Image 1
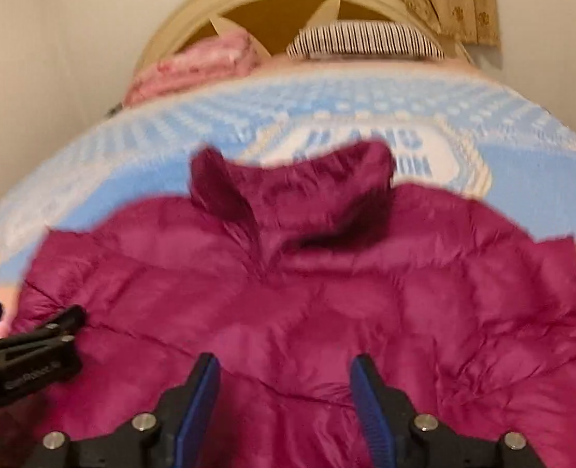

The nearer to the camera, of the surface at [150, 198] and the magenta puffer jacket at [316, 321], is the magenta puffer jacket at [316, 321].
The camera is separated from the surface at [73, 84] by 169 cm.
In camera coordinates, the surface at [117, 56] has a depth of 157 cm.
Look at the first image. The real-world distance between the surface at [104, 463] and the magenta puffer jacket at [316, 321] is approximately 13 cm.
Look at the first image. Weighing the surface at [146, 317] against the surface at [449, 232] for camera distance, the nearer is the surface at [146, 317].
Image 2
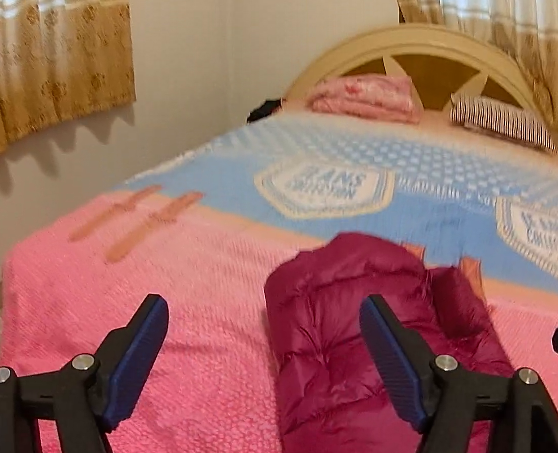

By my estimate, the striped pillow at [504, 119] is 123 cm from the camera.
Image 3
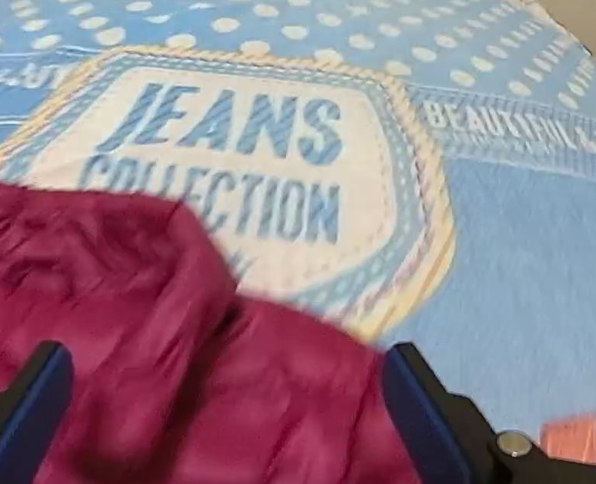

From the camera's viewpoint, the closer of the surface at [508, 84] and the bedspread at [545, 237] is the bedspread at [545, 237].
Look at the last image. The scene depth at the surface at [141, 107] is 35 cm.
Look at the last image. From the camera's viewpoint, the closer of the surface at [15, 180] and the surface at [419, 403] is the surface at [419, 403].
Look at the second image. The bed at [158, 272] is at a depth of 45 cm.
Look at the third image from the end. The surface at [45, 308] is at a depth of 18 cm.
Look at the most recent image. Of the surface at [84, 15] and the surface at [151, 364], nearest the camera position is the surface at [151, 364].
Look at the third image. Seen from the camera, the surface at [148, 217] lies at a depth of 22 cm.
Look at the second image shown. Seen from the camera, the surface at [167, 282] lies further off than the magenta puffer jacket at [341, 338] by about 16 cm.
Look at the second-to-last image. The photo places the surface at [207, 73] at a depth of 198 cm.
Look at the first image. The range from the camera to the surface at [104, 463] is 5 cm.
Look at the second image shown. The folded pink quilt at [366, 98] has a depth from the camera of 140 cm.
